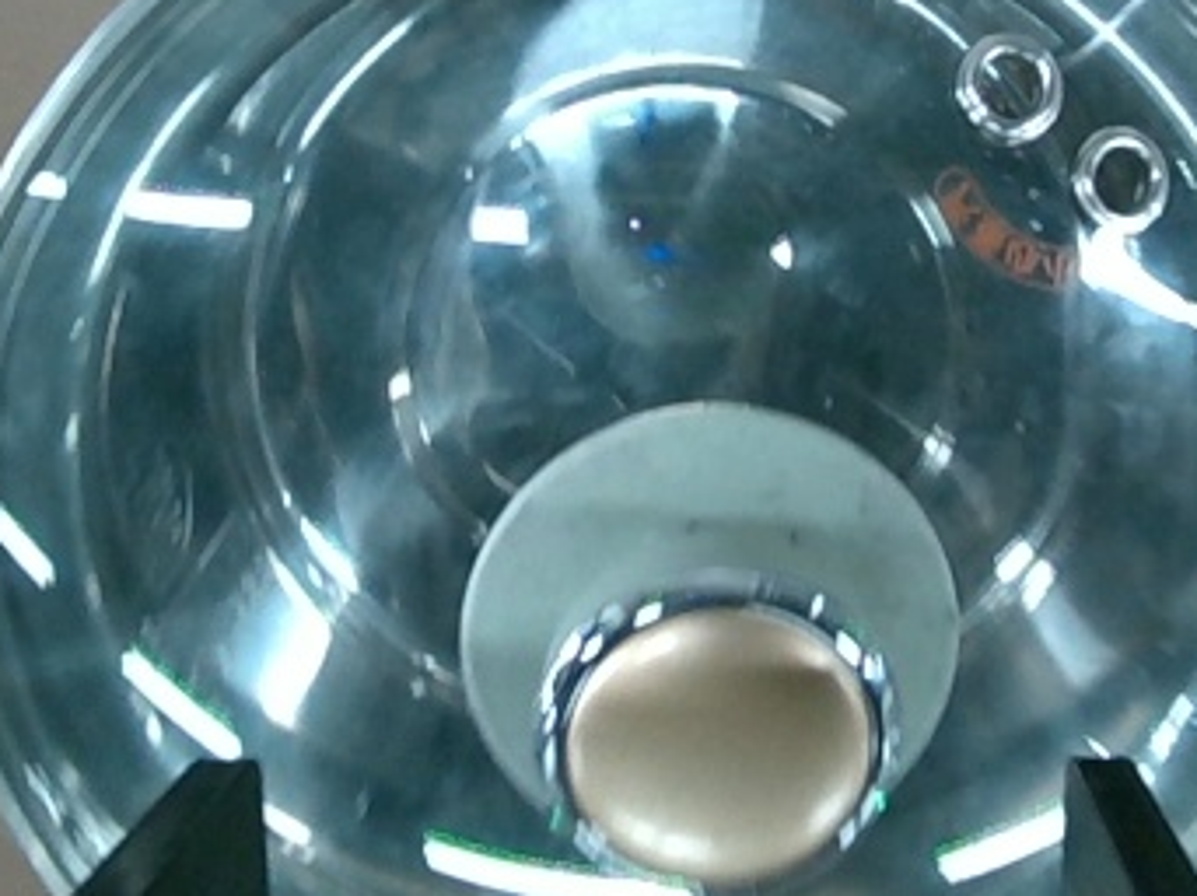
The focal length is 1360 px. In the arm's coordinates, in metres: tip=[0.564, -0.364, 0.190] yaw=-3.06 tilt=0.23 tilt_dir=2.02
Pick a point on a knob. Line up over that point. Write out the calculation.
Knob: pixel (712, 736)
Going straight down, the gripper lands at: (667, 773)
Error right in the picture ≈ 0.005 m
Error up in the picture ≈ 0.005 m
Picture right, in the arm's axes = (cos(yaw), sin(yaw)) = (cos(-3.06), sin(-3.06)) = (-0.997, -0.082)
Picture up, in the arm's axes = (-sin(yaw), cos(yaw)) = (0.082, -0.997)
Move = error right × picture right + error up × picture up = 0.005 × (-0.997, -0.082) + 0.005 × (0.082, -0.997) = (-0.005, -0.005) m
New position = tip + move = (0.564, -0.364) + (-0.005, -0.005) = (0.559, -0.369) m
Length of the move = √((-0.005)² + (-0.005)²) = 0.007 m
Lined up to begin with (within 0.02 m)? 0.007 < 0.02, so yes
